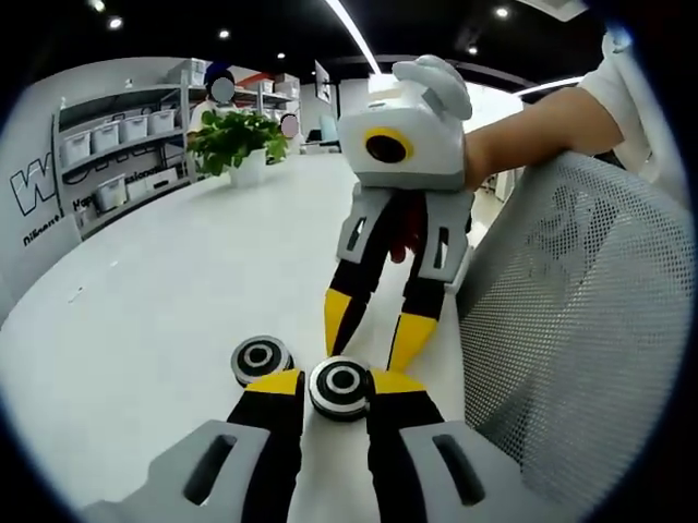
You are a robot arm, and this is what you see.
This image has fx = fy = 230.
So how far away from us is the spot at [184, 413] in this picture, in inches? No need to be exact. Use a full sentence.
The spot at [184, 413] appears at a camera distance of 4 inches.
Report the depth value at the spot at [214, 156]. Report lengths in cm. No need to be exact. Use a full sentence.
From where the picture was taken, the spot at [214, 156] is about 62 centimeters away.
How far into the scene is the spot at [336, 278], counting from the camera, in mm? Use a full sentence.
From the lens, the spot at [336, 278] is about 159 millimeters away.
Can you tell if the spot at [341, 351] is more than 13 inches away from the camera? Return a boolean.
false
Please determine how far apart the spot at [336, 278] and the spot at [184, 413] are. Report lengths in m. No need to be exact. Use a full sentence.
The distance of the spot at [336, 278] from the spot at [184, 413] is about 0.15 meters.
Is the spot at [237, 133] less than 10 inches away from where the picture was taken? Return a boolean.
false
